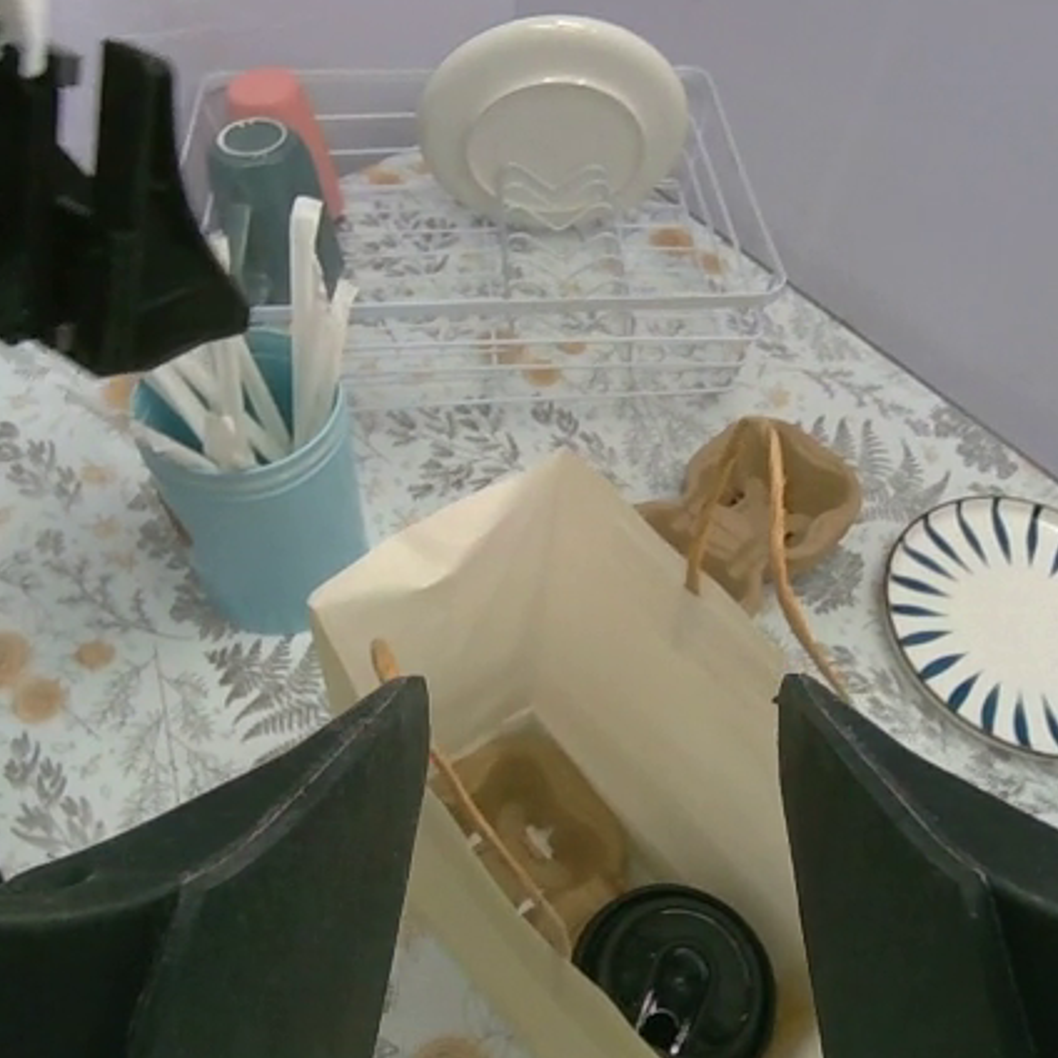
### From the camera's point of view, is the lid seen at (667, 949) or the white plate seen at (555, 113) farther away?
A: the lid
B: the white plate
B

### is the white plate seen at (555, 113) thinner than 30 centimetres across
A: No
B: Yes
B

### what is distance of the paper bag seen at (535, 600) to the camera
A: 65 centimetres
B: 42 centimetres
B

